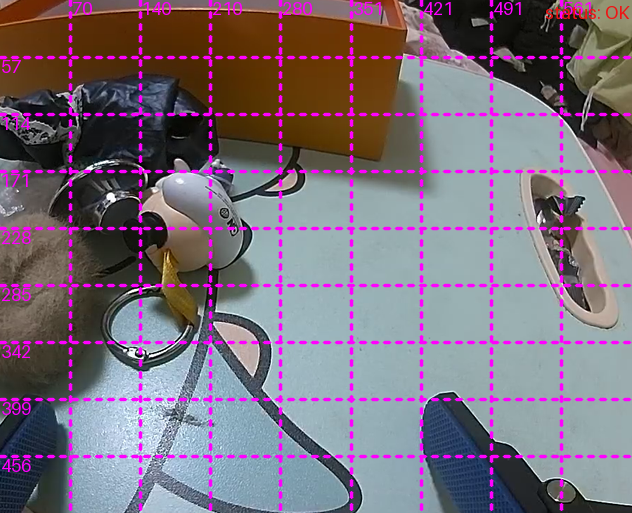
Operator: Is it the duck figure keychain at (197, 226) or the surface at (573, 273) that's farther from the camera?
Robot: the surface at (573, 273)
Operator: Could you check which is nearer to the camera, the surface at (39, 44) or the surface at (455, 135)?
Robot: the surface at (39, 44)
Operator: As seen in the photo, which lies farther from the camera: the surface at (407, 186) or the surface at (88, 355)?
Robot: the surface at (407, 186)
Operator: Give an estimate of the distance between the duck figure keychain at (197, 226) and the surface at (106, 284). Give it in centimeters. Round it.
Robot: approx. 4 cm
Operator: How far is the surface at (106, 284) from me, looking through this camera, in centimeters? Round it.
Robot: approx. 13 cm
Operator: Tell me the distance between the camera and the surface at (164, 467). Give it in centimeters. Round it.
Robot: approx. 10 cm
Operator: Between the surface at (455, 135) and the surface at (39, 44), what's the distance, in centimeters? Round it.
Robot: approx. 23 cm
